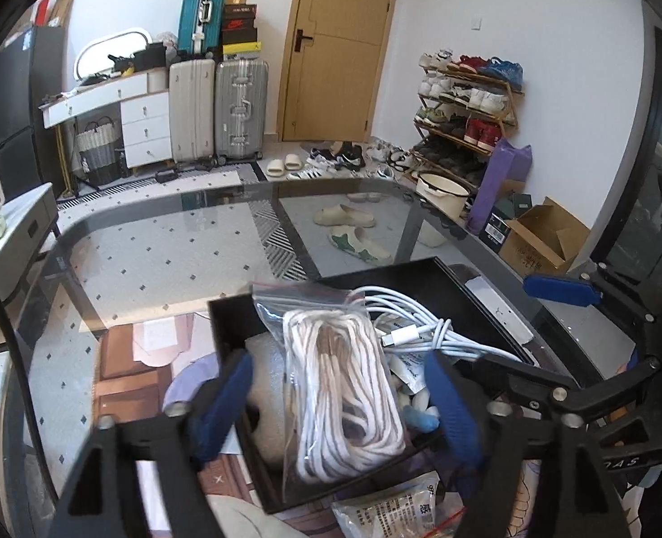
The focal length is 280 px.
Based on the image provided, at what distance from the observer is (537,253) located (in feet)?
3.298

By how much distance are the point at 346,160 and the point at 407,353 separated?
1783 millimetres

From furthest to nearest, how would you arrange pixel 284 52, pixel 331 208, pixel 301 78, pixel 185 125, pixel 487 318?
pixel 301 78, pixel 284 52, pixel 185 125, pixel 331 208, pixel 487 318

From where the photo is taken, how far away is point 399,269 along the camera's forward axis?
0.202 meters

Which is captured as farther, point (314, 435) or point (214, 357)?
point (214, 357)

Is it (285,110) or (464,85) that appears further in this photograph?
(285,110)

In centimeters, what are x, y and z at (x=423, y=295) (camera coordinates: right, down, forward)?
(8.0, 2.3, 22.9)

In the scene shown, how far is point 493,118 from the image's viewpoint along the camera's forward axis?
1114 mm

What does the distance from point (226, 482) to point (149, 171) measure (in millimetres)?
2045

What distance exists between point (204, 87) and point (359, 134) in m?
1.608

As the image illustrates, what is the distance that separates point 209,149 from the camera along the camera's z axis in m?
1.620

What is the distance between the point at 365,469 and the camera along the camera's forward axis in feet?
0.300

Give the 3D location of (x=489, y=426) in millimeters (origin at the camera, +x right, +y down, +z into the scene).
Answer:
(45, 45, 60)

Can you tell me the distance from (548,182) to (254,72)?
1.857 m

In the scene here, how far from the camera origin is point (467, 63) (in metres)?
1.139

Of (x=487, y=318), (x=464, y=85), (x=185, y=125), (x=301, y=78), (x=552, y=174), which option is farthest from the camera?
(x=301, y=78)

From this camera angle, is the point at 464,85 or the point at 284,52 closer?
the point at 464,85

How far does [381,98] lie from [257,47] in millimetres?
1326

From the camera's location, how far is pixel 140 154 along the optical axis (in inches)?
55.59

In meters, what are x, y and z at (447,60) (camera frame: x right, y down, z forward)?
(0.696, -1.293, 1.229)

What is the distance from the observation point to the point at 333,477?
0.088 metres

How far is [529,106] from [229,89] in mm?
1801

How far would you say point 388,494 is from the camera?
0.123 meters
